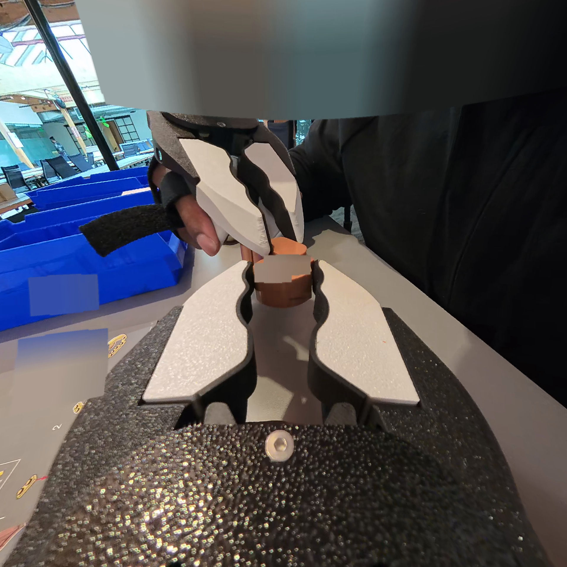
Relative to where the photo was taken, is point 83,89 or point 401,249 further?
point 83,89

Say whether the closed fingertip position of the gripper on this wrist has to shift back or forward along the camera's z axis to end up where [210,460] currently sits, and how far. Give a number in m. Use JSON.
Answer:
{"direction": "back", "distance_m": 0.096}

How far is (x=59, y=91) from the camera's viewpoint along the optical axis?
16.052ft

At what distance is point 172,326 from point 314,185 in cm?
39.1

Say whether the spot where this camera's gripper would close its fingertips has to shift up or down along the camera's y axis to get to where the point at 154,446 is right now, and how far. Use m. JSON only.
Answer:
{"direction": "down", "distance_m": 0.044}

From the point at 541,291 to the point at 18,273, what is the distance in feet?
1.628

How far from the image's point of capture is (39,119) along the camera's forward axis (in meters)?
4.968

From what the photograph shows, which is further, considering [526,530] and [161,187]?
[161,187]

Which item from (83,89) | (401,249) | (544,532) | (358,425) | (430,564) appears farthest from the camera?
(83,89)

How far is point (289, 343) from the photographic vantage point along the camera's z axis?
0.230 metres

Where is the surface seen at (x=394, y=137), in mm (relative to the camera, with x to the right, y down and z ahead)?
(117, -154, 251)

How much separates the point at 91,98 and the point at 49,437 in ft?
23.564

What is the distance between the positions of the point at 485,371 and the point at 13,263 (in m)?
0.477

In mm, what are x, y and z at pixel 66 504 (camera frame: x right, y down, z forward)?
(-40, 41, 44)

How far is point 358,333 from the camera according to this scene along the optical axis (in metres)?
0.081

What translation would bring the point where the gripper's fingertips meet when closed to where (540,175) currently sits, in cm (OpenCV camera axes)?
(15.9, -5.6, 0.3)

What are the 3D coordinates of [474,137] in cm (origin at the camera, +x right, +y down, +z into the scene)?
(14.1, -10.8, 17.6)

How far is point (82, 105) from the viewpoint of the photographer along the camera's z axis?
1.127m

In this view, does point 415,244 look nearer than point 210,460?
No

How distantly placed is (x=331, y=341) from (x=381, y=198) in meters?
0.267

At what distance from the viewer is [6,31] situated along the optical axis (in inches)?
151.69

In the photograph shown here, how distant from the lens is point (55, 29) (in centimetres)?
411.0

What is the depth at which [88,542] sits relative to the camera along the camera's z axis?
3.8cm

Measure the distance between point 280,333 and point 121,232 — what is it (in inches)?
6.28

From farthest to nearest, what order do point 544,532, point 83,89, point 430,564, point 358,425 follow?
point 83,89 → point 544,532 → point 358,425 → point 430,564

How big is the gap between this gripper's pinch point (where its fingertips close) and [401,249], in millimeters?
204

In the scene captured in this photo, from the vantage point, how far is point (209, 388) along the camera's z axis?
0.064 meters
